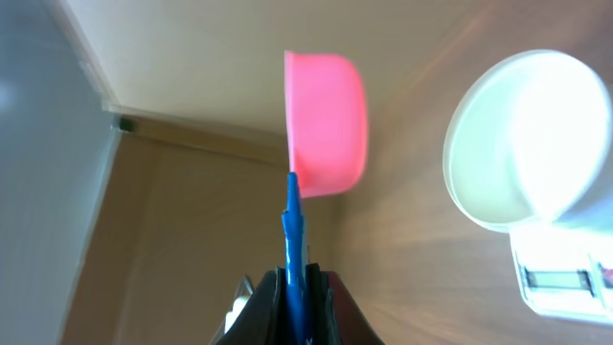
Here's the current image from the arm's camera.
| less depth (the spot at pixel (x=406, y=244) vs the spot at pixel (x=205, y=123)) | spot at pixel (x=406, y=244) |
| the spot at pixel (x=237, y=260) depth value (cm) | 96.5 |
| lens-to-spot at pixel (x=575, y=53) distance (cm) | 35.0 |
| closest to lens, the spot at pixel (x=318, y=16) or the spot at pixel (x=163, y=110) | spot at pixel (x=318, y=16) |
